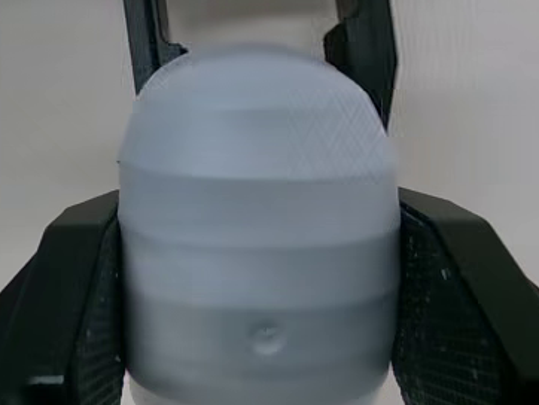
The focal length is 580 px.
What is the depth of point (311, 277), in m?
0.076
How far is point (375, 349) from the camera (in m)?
0.082
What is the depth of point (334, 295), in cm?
7.7
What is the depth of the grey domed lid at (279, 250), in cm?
8.3
